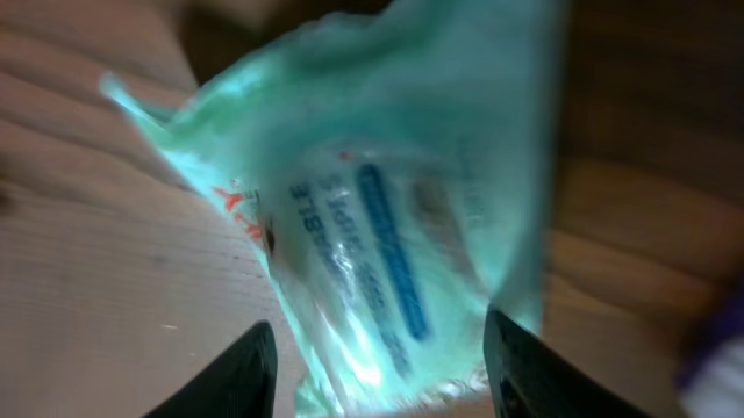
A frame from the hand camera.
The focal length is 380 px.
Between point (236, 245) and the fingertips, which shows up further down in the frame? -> the fingertips
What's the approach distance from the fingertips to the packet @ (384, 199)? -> approximately 1.1 cm
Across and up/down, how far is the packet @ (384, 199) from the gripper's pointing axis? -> right: 0.4 cm, up: 3.5 cm
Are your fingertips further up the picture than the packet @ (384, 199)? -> no
